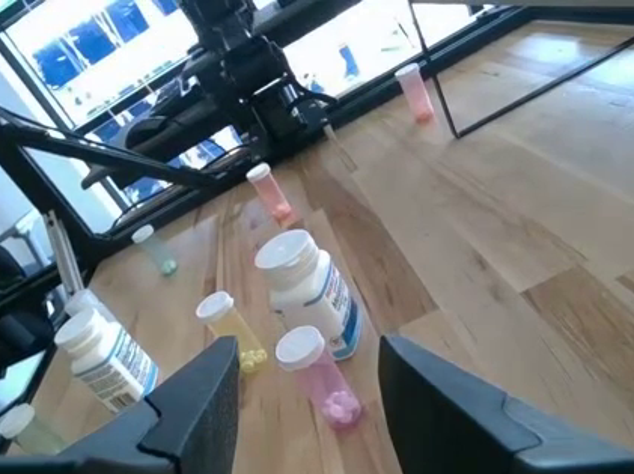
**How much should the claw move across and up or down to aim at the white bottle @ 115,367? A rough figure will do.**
I'd say 13 centimetres to the left and 14 centimetres down.

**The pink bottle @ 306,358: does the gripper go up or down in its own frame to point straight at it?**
In the end effector's frame, the vertical direction toward the pink bottle @ 306,358 is down.

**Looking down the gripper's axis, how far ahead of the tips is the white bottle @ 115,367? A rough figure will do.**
Roughly 23 centimetres ahead of the tips.

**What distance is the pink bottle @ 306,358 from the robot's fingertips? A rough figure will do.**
Distance is 15 centimetres.

